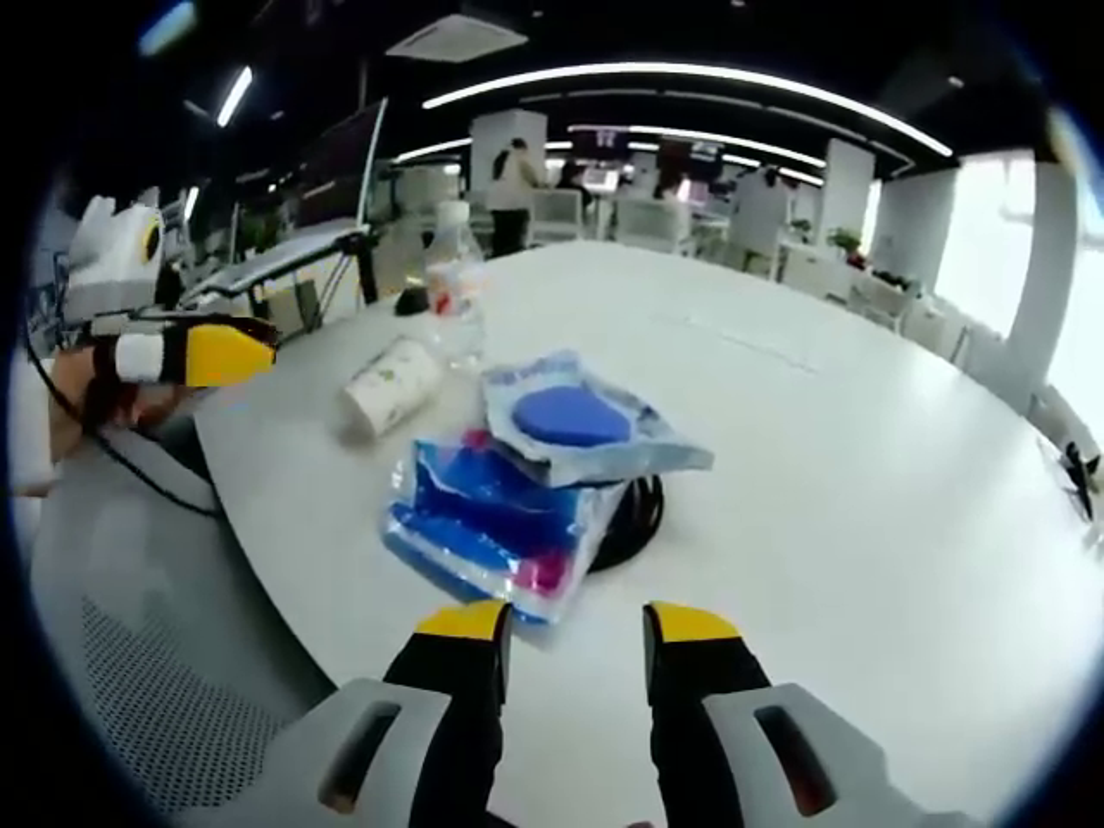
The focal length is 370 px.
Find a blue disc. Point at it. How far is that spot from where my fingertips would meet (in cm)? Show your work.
Where the fingertips would meet: pixel (600, 579), depth ≈ 12.8 cm
Blue disc: pixel (561, 414), depth ≈ 26.3 cm
Ahead = object depth - fingertip depth = 26.3 - 12.8 = 13.5 cm
Right of the fingertips ≈ -1.8 cm
Down from the fingertips ≈ -6.7 cm
Distance = √(ahead² + right² + down²) = √(13.5² + (-1.8)² + (-6.7)²) = 15.2 cm
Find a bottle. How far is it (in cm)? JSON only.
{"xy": [454, 257], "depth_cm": 30.6}
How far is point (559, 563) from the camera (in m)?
0.176
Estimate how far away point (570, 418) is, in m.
0.258
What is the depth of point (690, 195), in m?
2.594
